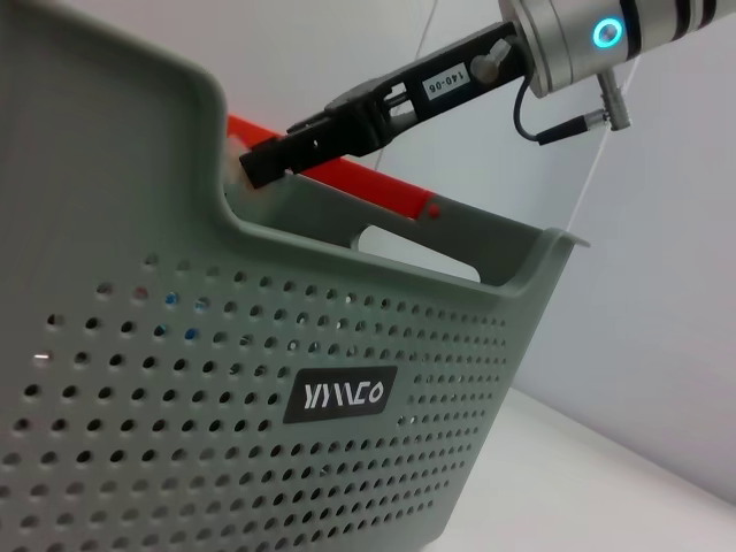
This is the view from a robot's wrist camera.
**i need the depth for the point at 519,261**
Depth: 42.5 cm.

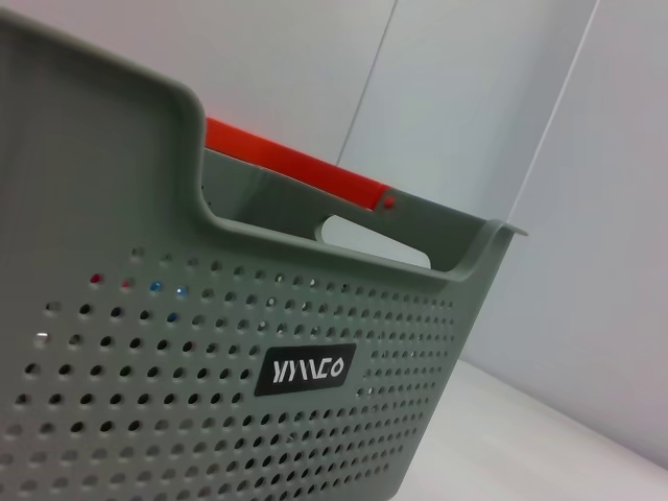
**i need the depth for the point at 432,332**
Depth: 35.0 cm.

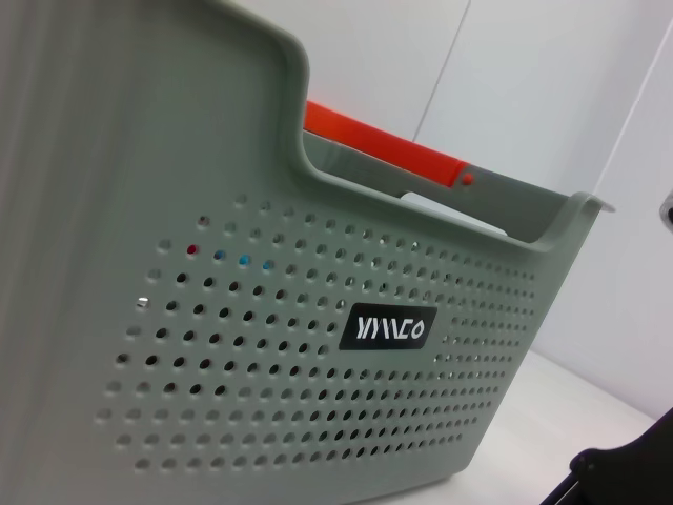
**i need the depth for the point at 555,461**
Depth: 51.9 cm.

